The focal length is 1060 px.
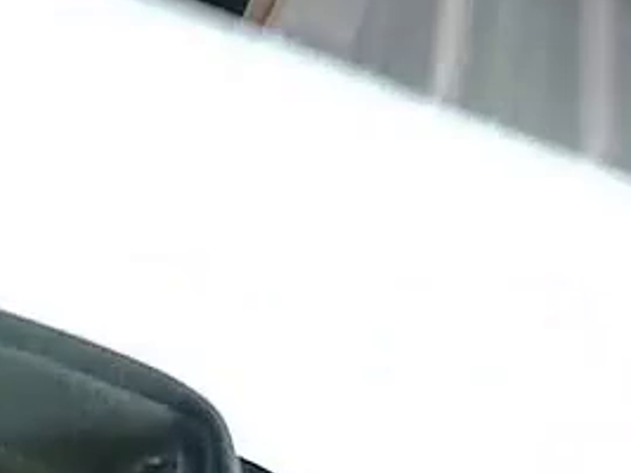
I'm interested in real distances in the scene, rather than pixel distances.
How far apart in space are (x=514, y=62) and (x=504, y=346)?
140.6 cm

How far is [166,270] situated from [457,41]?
1.423 m

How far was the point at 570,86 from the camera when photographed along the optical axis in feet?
5.729

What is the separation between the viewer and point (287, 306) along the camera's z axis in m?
0.357

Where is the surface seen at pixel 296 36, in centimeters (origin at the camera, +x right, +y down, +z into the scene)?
(-2.9, -29.2, 159.7)

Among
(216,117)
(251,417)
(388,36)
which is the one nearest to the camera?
(251,417)

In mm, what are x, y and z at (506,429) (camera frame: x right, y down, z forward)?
(65, 66, 361)

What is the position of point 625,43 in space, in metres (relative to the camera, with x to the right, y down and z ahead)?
(0.519, -0.320, 1.856)

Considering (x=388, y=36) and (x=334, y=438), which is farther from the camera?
(x=388, y=36)

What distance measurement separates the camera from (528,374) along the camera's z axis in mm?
377

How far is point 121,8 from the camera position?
0.408 meters

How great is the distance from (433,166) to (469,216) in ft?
0.080

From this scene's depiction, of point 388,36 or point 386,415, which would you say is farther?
point 388,36

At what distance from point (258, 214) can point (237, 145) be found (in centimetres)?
3.0

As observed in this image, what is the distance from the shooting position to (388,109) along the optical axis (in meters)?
0.425

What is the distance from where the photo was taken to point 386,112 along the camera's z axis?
0.424 meters

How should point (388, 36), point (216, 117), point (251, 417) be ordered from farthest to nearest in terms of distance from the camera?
1. point (388, 36)
2. point (216, 117)
3. point (251, 417)

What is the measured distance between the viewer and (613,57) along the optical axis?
1.824 meters

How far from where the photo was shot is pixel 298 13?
162.4cm

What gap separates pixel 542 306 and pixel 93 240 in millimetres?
167

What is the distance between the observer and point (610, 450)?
1.218ft

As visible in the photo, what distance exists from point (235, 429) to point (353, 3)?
1413mm
